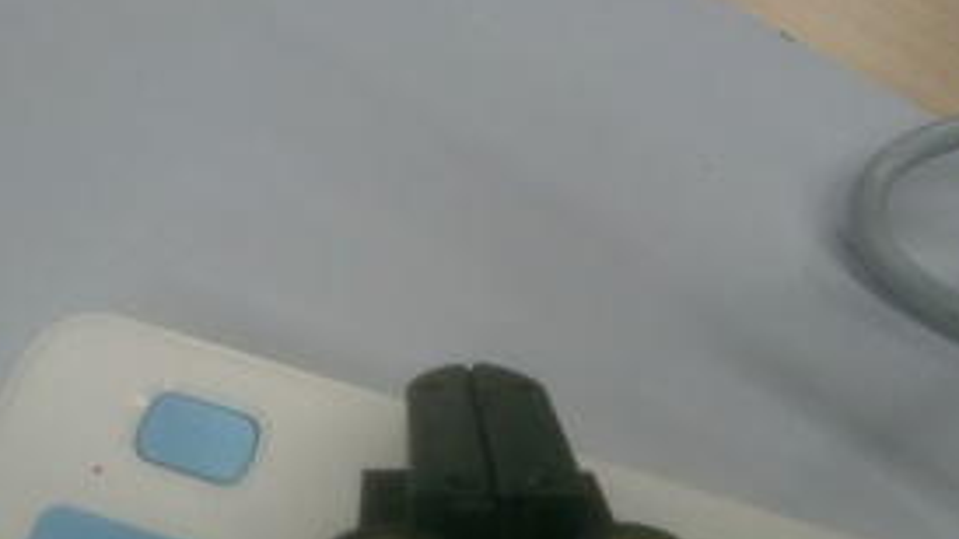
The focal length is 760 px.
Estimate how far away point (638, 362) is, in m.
0.156
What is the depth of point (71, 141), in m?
0.169
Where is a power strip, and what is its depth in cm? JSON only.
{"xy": [152, 502], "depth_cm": 11.3}
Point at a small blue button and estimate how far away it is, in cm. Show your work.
Location: (197, 439)
Edges: (145, 420), (248, 455)
Size in the image = sqrt((248 - 145)^2 + (455 - 420)^2) = 109 px
Real size: about 1.7 cm
Depth = focal length * real size / size in the image = 760 * 1.7 / 109 = 11.9 cm
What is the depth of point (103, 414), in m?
0.117
